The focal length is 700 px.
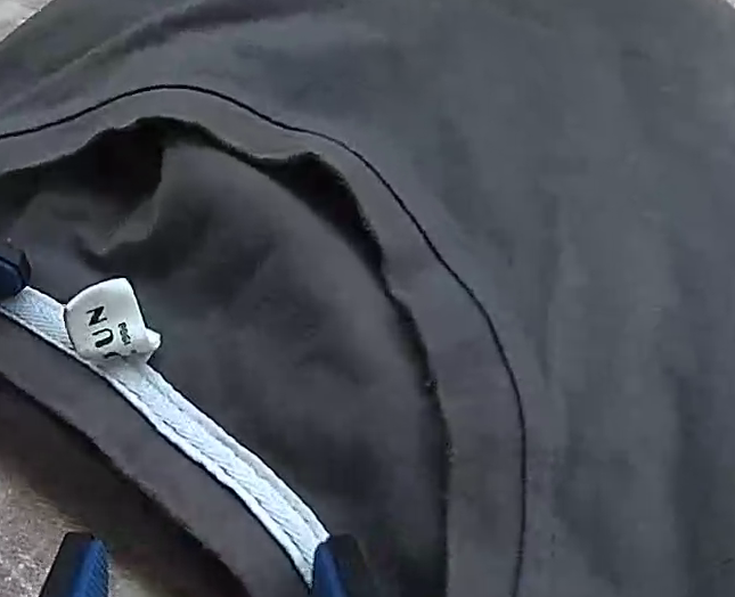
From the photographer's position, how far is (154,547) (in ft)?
0.50

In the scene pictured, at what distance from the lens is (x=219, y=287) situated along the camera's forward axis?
159mm

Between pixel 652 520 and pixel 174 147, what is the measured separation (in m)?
0.14

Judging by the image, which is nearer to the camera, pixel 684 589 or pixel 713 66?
pixel 684 589

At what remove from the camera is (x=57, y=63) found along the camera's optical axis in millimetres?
189

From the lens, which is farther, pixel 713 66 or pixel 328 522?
pixel 713 66

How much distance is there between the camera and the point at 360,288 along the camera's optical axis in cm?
15.0

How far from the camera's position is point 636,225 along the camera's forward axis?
16.7cm

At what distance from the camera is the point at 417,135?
17.3 centimetres

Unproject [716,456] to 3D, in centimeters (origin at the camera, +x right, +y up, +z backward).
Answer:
(8.0, -3.2, -14.1)

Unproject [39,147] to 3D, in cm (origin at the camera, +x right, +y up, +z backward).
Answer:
(-8.6, 4.2, -17.1)

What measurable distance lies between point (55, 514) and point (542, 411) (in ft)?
0.38

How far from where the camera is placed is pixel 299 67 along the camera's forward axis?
18.0 centimetres

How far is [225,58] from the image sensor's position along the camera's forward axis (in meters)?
0.18

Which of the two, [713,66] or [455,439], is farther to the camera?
[713,66]

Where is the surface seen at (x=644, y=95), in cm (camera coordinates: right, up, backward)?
(8.2, 5.9, -18.7)

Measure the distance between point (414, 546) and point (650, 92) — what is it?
0.466 feet

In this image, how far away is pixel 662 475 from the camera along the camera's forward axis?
0.14 meters

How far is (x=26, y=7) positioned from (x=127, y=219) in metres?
0.15

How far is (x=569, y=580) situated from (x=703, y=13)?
0.608ft

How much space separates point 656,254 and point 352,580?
0.366ft
